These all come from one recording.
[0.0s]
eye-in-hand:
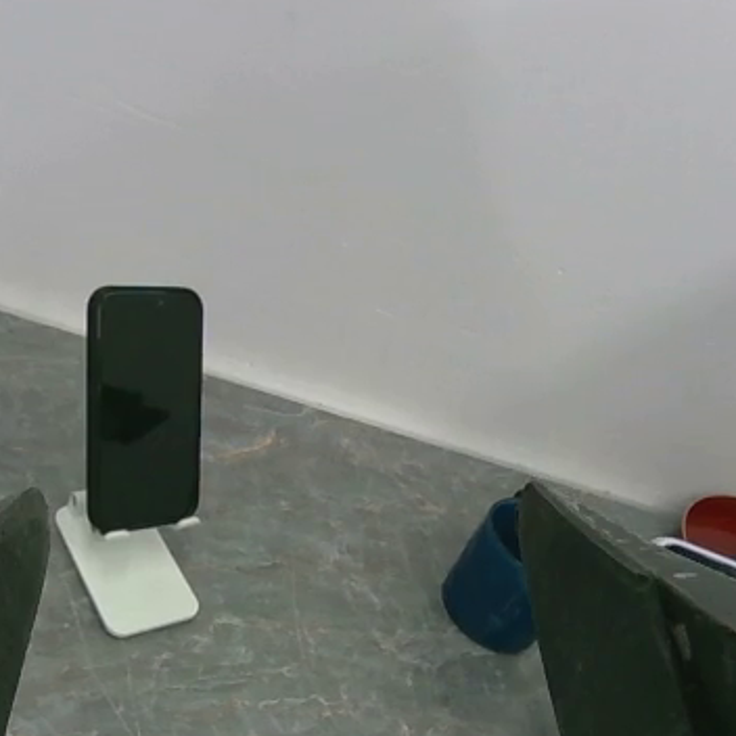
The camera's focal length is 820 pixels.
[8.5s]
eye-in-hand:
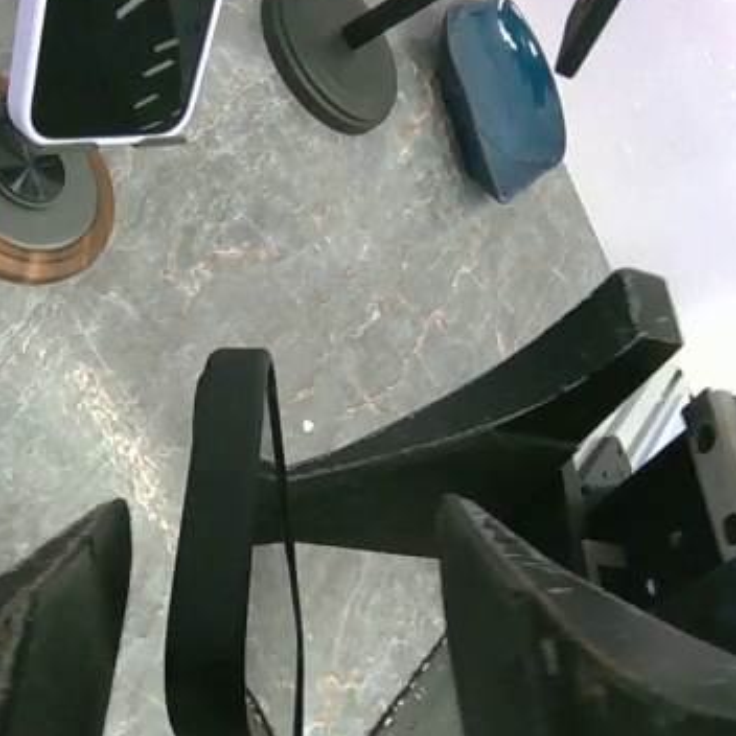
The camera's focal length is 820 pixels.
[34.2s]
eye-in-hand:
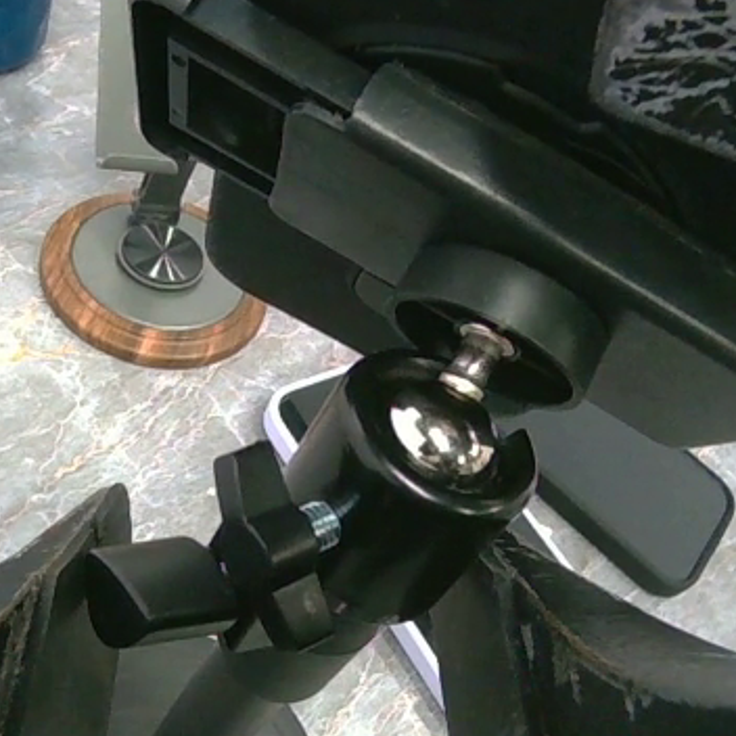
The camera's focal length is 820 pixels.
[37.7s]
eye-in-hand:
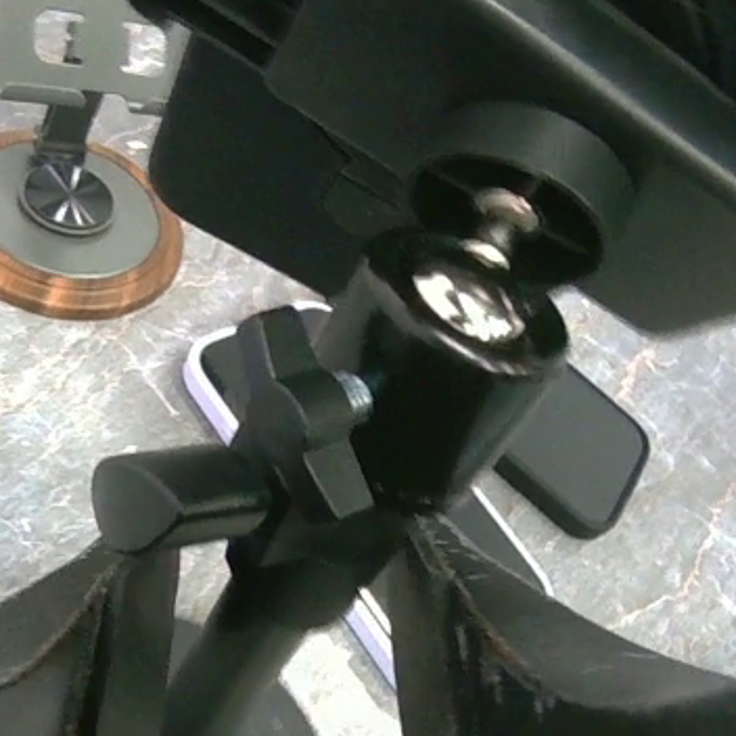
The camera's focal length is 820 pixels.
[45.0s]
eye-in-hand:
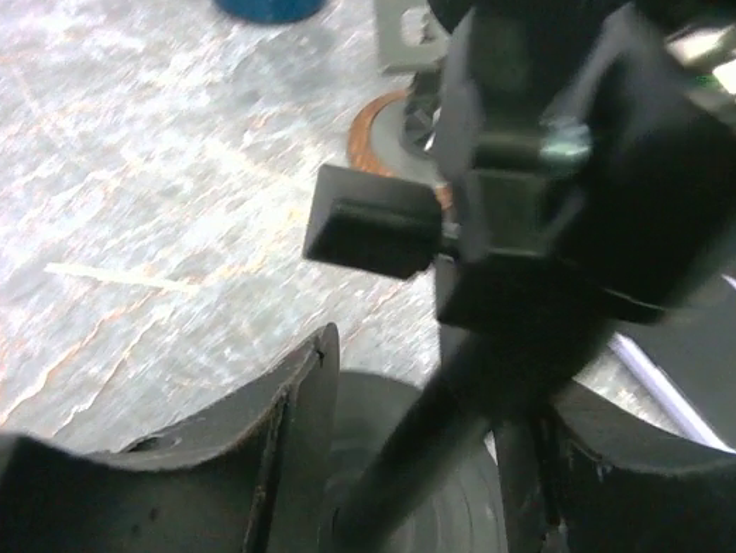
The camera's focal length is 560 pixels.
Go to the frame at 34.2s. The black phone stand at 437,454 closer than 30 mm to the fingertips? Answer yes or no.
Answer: No.
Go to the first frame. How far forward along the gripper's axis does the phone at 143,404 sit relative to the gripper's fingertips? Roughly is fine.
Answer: About 241 mm along the axis.
